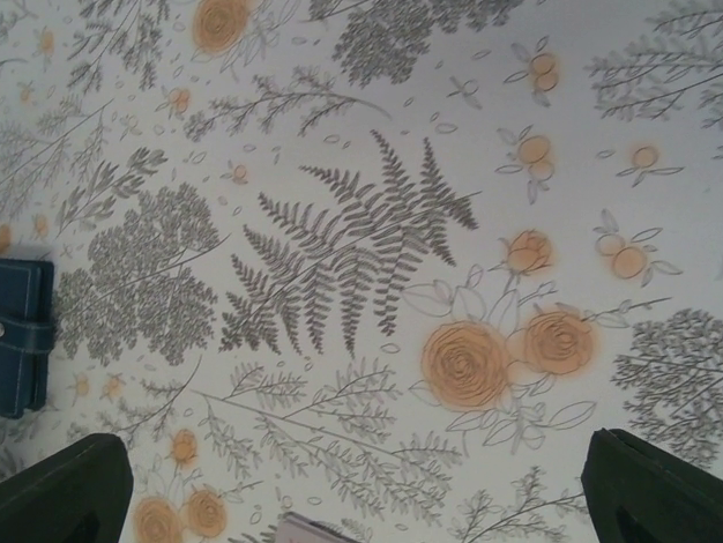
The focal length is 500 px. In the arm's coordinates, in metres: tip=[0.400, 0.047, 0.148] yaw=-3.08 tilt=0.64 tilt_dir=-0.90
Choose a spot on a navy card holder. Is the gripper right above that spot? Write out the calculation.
Navy card holder: pixel (8, 346)
Where the gripper would land: (489, 377)
Offset right in the image ~ -0.313 m
Offset up in the image ~ 0.010 m
Image right, in the arm's axes = (cos(yaw), sin(yaw)) = (cos(-3.08), sin(-3.08)) = (-0.998, -0.062)
Image up, in the arm's axes = (-sin(yaw), cos(yaw)) = (0.062, -0.998)
Move = offset right * image right + offset up * image up = -0.313 * (-0.998, -0.062) + 0.010 * (0.062, -0.998) = (0.313, 0.009) m
Target = tip + move = (0.400, 0.047) + (0.313, 0.009) = (0.713, 0.056) m
Length of the move = sqrt(0.313**2 + 0.009**2) = 0.313 m
Lined up (within 0.02 m)? 0.313 >= 0.02, so no
